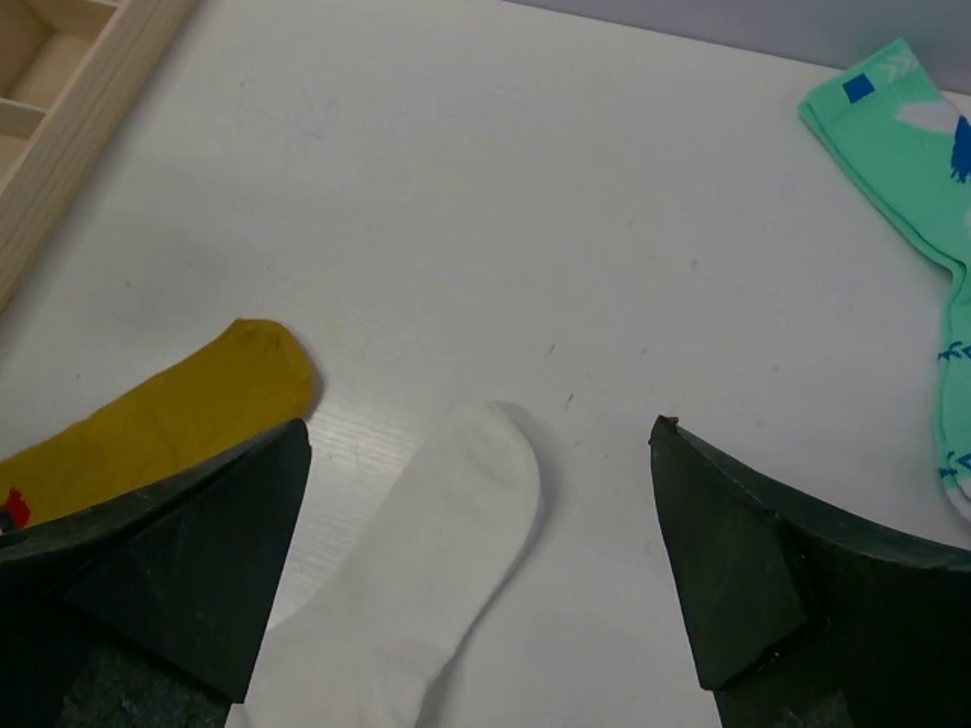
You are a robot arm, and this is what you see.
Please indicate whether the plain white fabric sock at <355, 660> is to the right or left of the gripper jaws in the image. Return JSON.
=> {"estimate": "left"}
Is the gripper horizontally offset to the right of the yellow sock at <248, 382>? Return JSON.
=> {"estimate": true}
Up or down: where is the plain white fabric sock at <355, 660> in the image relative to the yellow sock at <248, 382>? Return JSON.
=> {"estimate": "down"}
